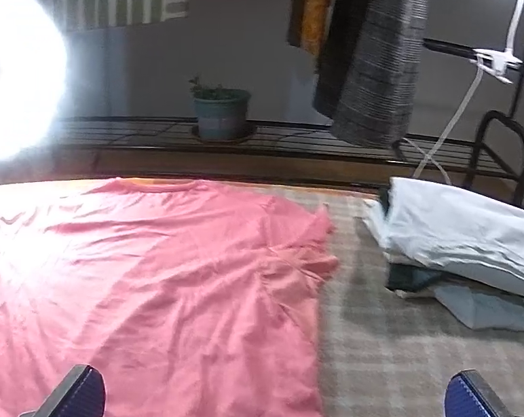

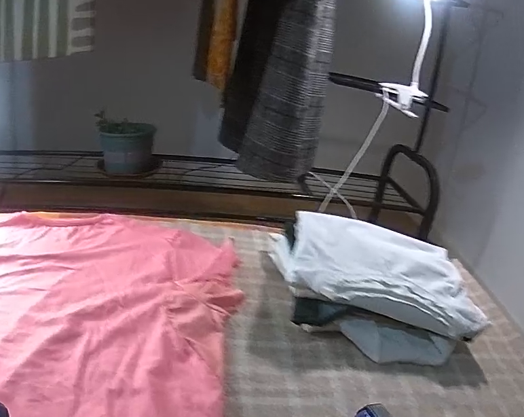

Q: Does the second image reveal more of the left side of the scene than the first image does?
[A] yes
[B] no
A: [B]
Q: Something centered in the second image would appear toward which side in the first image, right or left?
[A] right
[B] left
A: [A]
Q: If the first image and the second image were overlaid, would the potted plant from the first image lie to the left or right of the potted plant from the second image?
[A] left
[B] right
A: [B]
